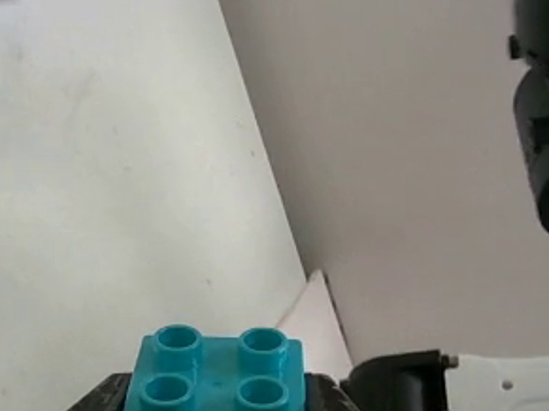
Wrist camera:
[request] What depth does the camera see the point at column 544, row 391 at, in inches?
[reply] around 16.7 inches
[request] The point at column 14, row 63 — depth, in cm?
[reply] around 37.9 centimeters
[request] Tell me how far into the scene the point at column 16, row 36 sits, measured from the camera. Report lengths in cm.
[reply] around 38.5 centimeters
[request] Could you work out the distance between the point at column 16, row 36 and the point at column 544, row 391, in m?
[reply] around 0.351 meters
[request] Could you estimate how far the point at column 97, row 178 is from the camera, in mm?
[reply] around 422 millimeters
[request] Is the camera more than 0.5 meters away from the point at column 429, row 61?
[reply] yes
